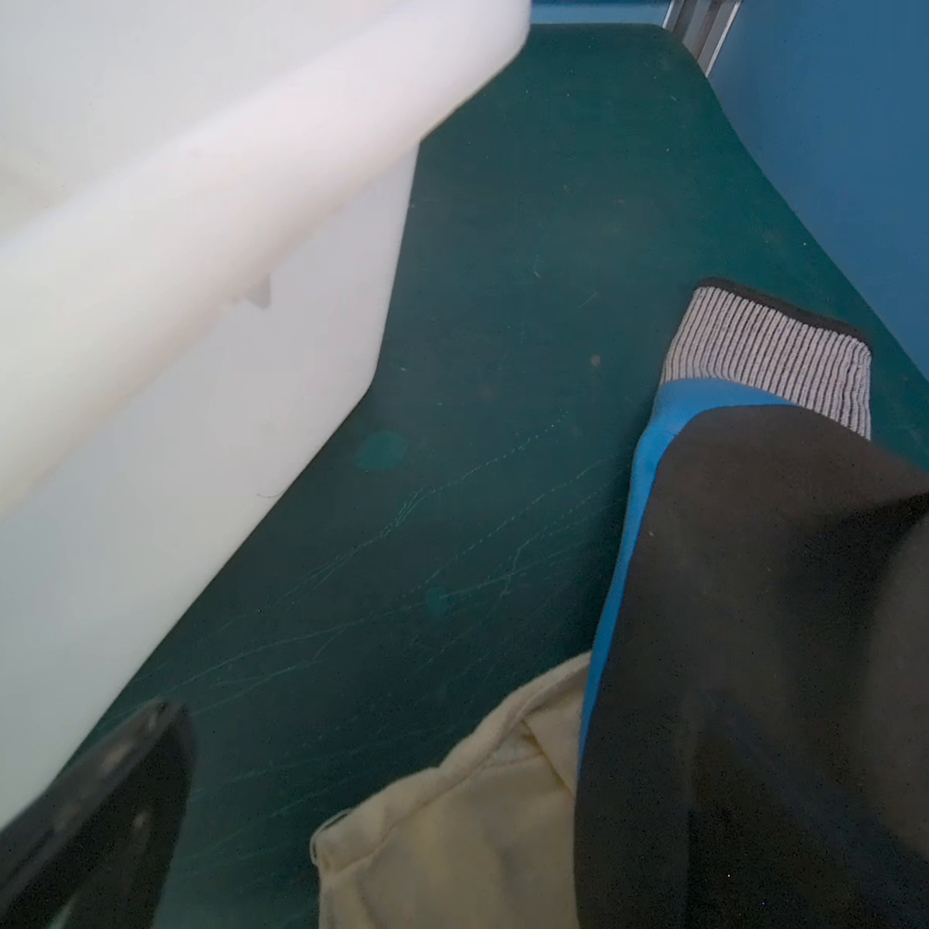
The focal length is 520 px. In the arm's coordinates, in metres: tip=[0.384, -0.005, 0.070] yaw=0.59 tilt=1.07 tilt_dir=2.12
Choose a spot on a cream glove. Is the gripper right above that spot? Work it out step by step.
Cream glove: at (447, 828)
Spot straight below the gripper: (416, 765)
Error right in the image ≈ 0.008 m
Error up in the image ≈ -0.013 m
Image right, in the arm's axes = (cos(yaw), sin(yaw)) = (cos(0.59), sin(0.59)) = (0.831, 0.556)
Image up, in the arm's axes = (-sin(yaw), cos(yaw)) = (-0.556, 0.831)
Move = error right × image right + error up × image up = 0.008 × (0.831, 0.556) + (-0.013) × (-0.556, 0.831) = (0.014, -0.006) m
Goal = tip + move = (0.384, -0.005) + (0.014, -0.006) = (0.398, -0.011) m
Length of the move = √(0.014² + (-0.006)²) = 0.015 m
Lined up (within 0.02 m)? 0.015 < 0.02, so yes
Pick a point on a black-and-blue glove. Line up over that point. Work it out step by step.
Black-and-blue glove: at (810, 563)
Spot straight below the gripper: (416, 765)
Error right in the image ≈ 0.116 m
Error up in the image ≈ 0.049 m
Image right, in the arm's axes = (cos(yaw), sin(yaw)) = (cos(0.59), sin(0.59)) = (0.831, 0.556)
Image up, in the arm's axes = (-sin(yaw), cos(yaw)) = (-0.556, 0.831)
Move = error right × image right + error up × image up = 0.116 × (0.831, 0.556) + 0.049 × (-0.556, 0.831) = (0.069, 0.105) m
Goal = tip + move = (0.384, -0.005) + (0.069, 0.105) = (0.453, 0.100) m
Length of the move = √(0.069² + 0.105²) = 0.126 m
Lined up to begin with (within 0.02 m)? 0.126 ≥ 0.02, so no
